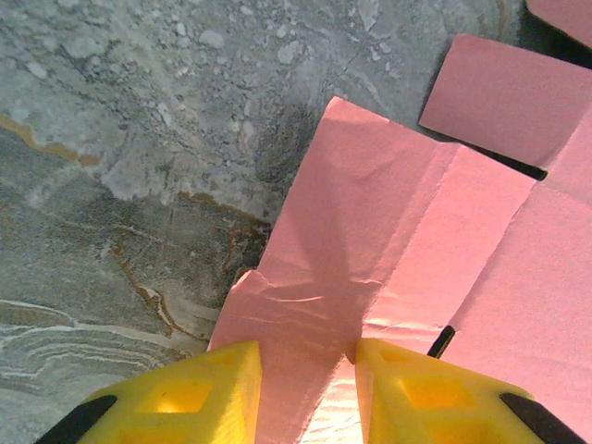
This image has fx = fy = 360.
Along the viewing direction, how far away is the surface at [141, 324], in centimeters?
That's 8.5 cm.
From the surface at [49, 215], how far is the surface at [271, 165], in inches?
I get 1.8 in.
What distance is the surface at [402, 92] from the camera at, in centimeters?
I'd estimate 8.9 cm.
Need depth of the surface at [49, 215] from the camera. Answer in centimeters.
About 7.1 cm from the camera.
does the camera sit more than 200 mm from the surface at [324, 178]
No
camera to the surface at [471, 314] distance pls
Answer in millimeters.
Looks like 98 mm.
